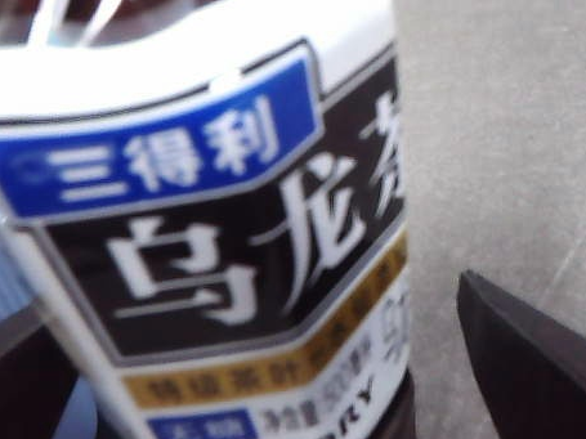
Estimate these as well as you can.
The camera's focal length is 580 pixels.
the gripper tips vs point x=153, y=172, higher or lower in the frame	lower
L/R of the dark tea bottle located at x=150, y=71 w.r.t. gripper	left
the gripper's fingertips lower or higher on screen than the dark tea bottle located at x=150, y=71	lower
